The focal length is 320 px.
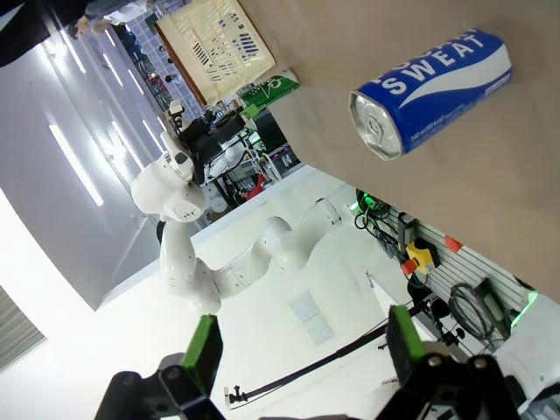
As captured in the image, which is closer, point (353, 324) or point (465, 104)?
point (465, 104)

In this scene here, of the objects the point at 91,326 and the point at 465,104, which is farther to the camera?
the point at 91,326

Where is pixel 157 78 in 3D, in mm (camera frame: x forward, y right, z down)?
(6871, -3024, -3431)

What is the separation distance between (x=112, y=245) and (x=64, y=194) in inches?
26.59

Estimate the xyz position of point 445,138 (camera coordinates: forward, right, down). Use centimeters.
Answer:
(32.2, 19.2, -9.1)

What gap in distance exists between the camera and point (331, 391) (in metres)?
2.56

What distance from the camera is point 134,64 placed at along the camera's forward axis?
673.0 centimetres

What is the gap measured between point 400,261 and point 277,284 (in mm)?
1306

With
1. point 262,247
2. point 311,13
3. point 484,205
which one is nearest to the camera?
point 484,205

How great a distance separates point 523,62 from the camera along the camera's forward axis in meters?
0.16

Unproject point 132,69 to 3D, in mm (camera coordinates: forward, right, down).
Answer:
(6732, -3694, -3713)

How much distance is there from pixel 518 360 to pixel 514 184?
0.908 ft

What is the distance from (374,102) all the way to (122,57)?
8.49m

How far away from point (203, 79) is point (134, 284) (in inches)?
65.49

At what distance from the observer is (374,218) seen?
3.177 ft

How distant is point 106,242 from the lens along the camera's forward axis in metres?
2.63

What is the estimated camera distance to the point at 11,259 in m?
1.71

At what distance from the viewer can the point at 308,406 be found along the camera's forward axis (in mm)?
2514

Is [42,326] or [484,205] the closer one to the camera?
[484,205]

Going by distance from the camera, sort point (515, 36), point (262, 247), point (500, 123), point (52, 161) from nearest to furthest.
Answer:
point (515, 36) < point (500, 123) < point (262, 247) < point (52, 161)

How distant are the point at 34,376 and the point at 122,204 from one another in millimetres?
2201

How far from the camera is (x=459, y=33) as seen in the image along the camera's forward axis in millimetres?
206

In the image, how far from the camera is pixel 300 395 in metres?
2.61
